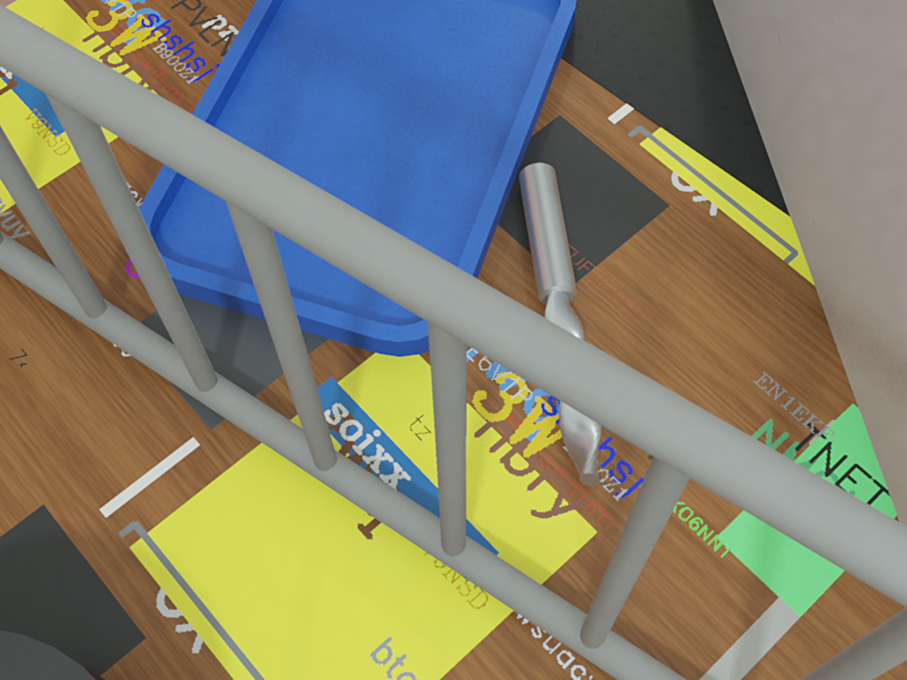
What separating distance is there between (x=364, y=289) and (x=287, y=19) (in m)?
0.123

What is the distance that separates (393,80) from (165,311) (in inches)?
5.98

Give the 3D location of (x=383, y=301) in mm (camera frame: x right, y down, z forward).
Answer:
(-23, -13, 356)

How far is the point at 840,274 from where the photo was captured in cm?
34.0

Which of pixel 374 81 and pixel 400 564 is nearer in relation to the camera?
pixel 400 564

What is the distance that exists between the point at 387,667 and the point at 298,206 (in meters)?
0.165

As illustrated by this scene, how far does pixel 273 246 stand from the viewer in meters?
0.216

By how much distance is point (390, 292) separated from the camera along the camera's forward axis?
7.24 inches

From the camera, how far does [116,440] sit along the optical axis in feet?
1.109

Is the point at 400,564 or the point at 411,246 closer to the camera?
the point at 411,246

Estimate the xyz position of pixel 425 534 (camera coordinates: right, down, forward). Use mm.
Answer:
(-8, 56, 311)

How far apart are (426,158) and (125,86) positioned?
0.190m

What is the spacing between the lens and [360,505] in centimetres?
31.8

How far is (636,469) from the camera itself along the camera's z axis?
0.332 m

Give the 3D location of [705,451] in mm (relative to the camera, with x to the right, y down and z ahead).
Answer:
(38, 17, 166)

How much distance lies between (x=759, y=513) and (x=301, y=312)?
20.7 cm

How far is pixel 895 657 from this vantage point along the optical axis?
0.182 m

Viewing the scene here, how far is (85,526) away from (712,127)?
251 millimetres

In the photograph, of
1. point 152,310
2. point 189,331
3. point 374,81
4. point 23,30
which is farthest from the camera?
point 374,81

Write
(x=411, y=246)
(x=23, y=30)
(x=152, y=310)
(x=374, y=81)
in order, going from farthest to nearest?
(x=374, y=81) → (x=152, y=310) → (x=23, y=30) → (x=411, y=246)

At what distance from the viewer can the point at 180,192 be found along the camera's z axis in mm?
377

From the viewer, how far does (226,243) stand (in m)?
0.367

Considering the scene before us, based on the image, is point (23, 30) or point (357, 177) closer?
point (23, 30)
